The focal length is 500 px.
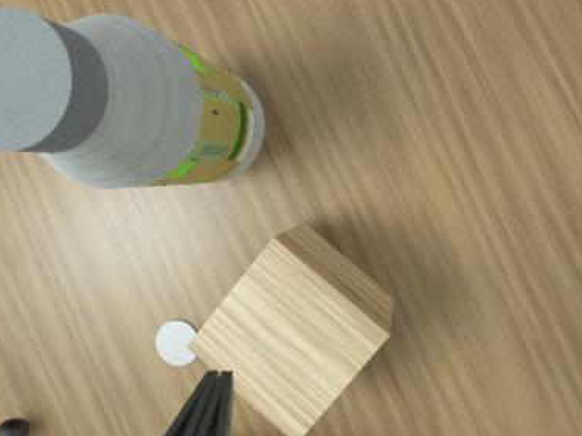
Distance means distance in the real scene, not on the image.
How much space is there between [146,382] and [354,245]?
11.3cm

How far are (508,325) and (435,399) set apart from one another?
0.04 metres

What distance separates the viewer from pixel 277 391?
16.7cm

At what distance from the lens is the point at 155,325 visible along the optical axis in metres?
0.23

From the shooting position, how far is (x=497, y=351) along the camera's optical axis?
0.20 metres

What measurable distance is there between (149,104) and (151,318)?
129 mm

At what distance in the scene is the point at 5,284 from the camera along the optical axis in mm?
245

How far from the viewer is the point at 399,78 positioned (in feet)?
0.64

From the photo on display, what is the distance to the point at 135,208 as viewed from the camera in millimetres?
226

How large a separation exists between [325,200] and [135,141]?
3.77 inches

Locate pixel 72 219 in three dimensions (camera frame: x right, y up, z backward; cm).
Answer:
(-9.9, 0.0, -23.4)

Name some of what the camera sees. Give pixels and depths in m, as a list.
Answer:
- coin [176, 342]: 0.226 m
- block [295, 329]: 0.164 m
- bottle [101, 100]: 0.115 m

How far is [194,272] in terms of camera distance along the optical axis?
223mm

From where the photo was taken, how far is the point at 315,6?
200mm

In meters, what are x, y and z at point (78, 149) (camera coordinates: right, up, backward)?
(-0.051, 0.017, -0.123)
